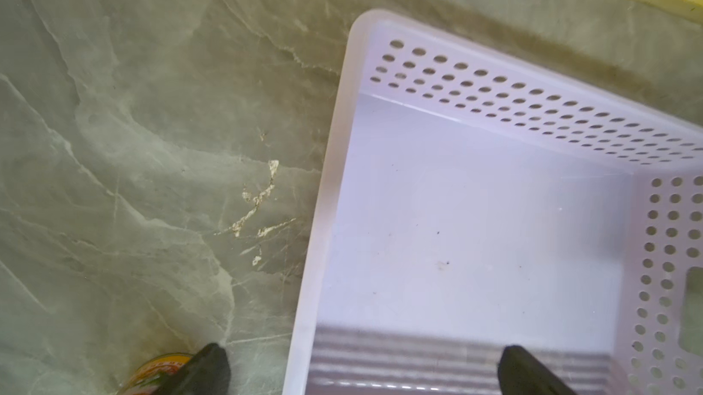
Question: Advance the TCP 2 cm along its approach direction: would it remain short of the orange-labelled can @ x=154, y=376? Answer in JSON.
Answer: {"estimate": true}

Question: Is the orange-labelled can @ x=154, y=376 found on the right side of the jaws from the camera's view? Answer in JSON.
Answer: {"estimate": false}

